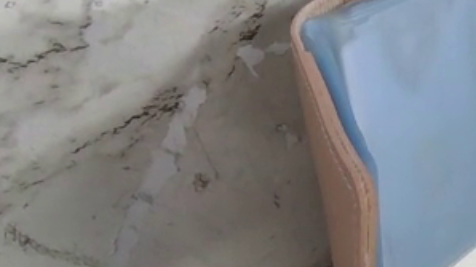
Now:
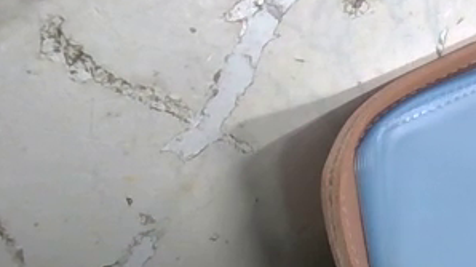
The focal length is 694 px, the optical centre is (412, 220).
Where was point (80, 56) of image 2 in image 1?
[28, 241]
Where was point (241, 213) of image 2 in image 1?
out of view
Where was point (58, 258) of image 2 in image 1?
out of view
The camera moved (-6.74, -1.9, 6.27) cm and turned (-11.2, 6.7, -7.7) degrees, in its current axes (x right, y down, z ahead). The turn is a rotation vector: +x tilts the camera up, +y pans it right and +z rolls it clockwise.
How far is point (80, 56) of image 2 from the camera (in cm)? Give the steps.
Match in image 1: (28, 241)
Lens distortion: small
Without the rotation = (28, 241) rotated by (11.2, -6.7, 7.7) degrees = (-86, 38)
Disparity in x = -86 − 80 = -166 px
Pixels from centre = -86 − 412 = -498 px
Depth = (focal length × move right − pixels from centre × move ahead) / disparity = (694 × (-6.74) − (-498) × 6.27) / (-166) = (-4677.56 − (-3122.46)) / (-166) = -1555.1 / (-166) = 9.4 cm
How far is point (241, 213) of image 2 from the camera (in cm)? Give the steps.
Match in image 1: out of view, so can't triangulate
Depth ≈ 12.3 cm
